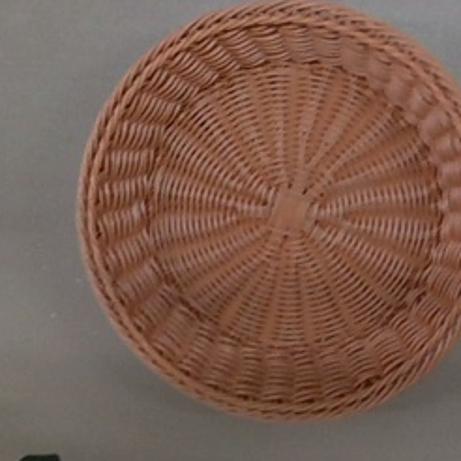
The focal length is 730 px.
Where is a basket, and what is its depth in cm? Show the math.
Position in the image: (287, 197)
Edge pixels: (141, 60), (439, 359)
Span in pixels = √((439 - 141)² + (359 - 60)²) = 422 px
True span ≈ 28.9 cm
Depth = focal length × true span / span in pixels = 730 × 28.9 / 422 = 50.0 cm
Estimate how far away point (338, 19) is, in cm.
47.6
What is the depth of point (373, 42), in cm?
47.8
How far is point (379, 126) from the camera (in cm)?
52.9
